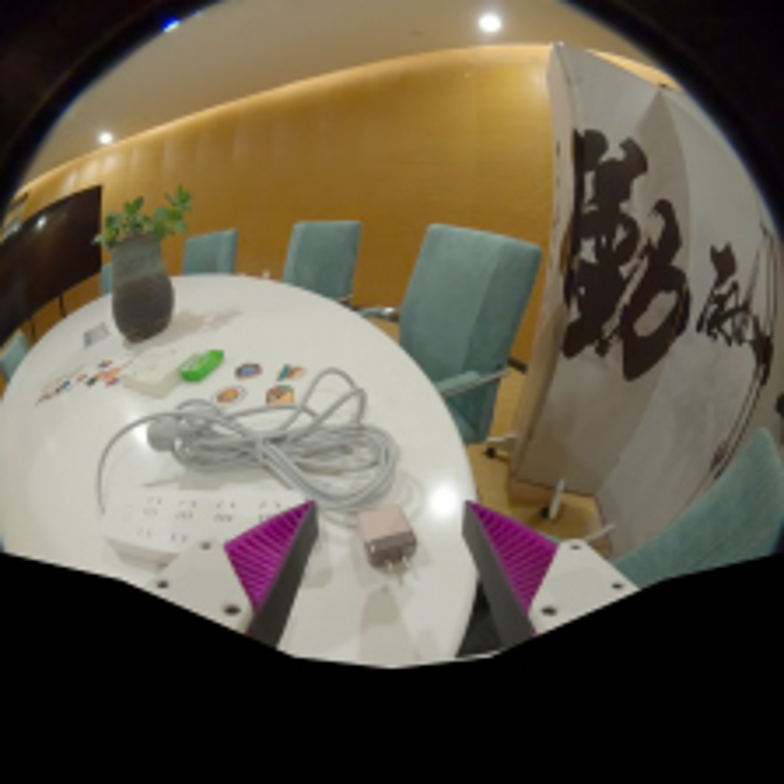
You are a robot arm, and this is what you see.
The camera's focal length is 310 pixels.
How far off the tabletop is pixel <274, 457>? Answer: 0.030 metres.
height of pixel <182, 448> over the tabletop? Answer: 0.029 metres.
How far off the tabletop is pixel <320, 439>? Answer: 0.032 metres.
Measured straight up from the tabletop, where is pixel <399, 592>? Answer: 0.000 metres.
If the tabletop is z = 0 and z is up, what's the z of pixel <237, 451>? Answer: 0.024 metres.
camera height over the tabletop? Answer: 0.242 metres.
